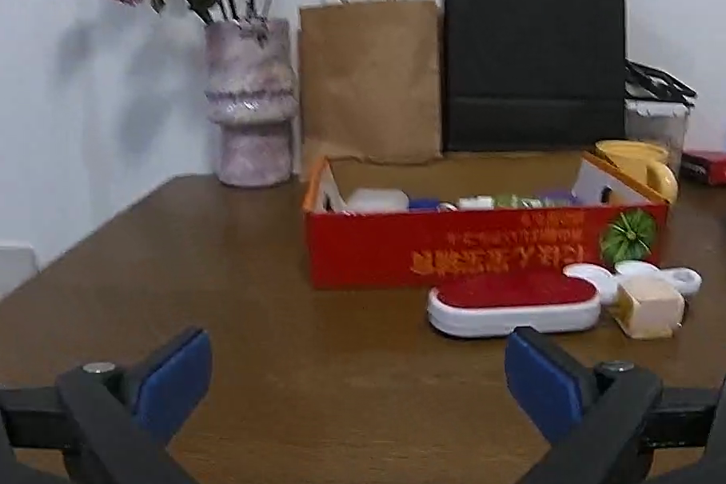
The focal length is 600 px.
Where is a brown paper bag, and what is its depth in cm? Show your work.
Location: (369, 58)
Endpoints: (300, 61), (438, 60)
Size in the image = sqrt((438 - 300)**2 + (61 - 60)**2) = 138 px
Real size ~ 20.7 cm
Distance = focal length * real size / size in the image = 600 * 20.7 / 138 = 90.0 cm
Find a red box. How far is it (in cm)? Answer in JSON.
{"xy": [392, 250], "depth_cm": 50.1}
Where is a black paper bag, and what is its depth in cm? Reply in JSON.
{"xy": [533, 30], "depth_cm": 76.7}
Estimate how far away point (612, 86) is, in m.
0.768
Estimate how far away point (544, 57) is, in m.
0.773
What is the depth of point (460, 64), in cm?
79.0
